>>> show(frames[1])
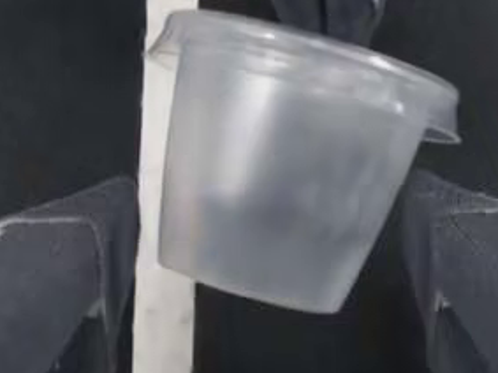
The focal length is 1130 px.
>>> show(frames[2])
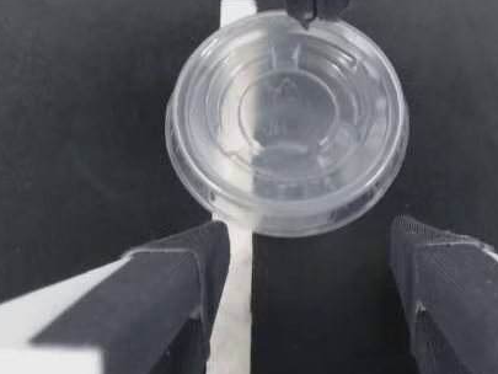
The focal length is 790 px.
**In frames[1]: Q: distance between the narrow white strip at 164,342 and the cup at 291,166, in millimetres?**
~56 mm

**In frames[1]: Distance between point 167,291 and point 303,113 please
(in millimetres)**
~60 mm

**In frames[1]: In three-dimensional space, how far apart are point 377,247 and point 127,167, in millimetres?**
~42 mm

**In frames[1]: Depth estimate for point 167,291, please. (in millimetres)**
~175 mm

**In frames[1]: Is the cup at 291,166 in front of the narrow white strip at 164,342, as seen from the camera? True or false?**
true

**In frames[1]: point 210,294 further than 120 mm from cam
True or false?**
true

